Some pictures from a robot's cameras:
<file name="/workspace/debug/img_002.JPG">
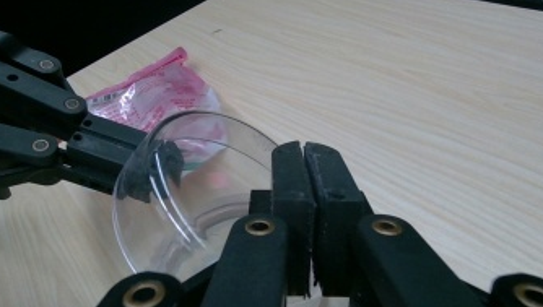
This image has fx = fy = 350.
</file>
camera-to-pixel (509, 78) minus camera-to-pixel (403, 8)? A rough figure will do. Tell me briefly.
Looks like -13 centimeters.
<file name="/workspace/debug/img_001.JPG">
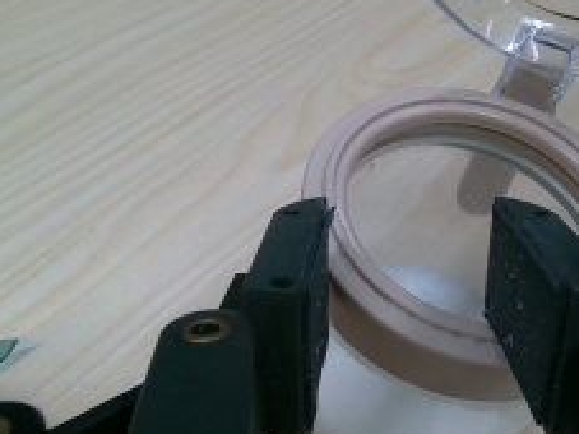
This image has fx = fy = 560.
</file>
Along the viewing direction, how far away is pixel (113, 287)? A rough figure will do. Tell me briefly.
That's 21 centimeters.
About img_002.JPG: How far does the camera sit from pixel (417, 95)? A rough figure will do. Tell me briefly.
It's 34 centimeters away.
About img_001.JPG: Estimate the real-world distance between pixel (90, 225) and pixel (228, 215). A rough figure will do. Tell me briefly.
I get 5 centimeters.
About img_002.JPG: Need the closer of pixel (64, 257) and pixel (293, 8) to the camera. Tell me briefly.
It looks like pixel (64, 257) is nearer.
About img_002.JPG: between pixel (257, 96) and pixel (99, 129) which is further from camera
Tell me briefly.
The more distant is pixel (257, 96).
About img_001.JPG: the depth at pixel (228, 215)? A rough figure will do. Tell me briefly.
Roughly 24 centimeters from the viewpoint.
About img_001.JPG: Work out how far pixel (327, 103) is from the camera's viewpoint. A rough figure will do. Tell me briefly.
I'd estimate 28 centimeters.
